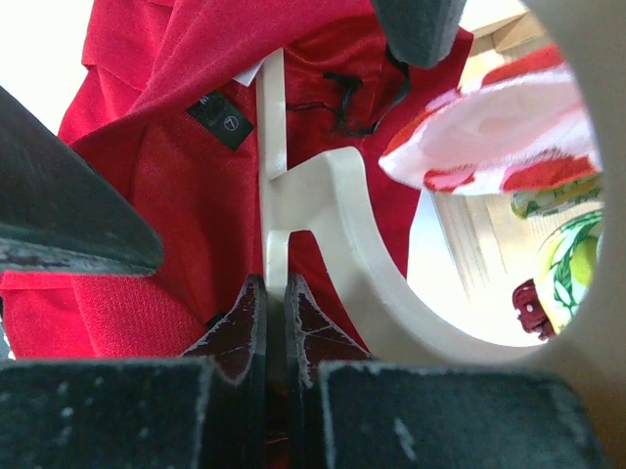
How far into the scene is the point at 27,92, counting from the camera?

30.8 cm

Give me the range from the camera to the point at 256,109.

12.9 cm

The point at 211,212 — depth?

13.9 cm

How much farther from the viewer is the point at 210,241 than the point at 98,288?

3.7 cm

How far is the point at 210,241 away from the point at 256,109?

4.6 cm

Between the point at 98,288 and the point at 480,213, how far is it?

30.8 cm

how far away is the point at 480,213 from the camera in this shot

34.6 cm

what is distance between the point at 27,92 and the point at 211,212

27.1 cm

